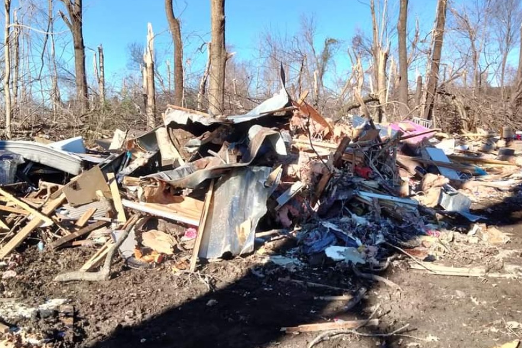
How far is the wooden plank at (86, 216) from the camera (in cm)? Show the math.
Edges: (94, 208), (77, 226)
Real span: about 29.7 cm
Span in pixels = sqrt((94 - 77)^2 + (226 - 208)^2) = 25 px
Focal length: about 430 px
Distance from the camera = focal length * real span / span in pixels = 430 * 29.7 / 25 = 510.8 cm
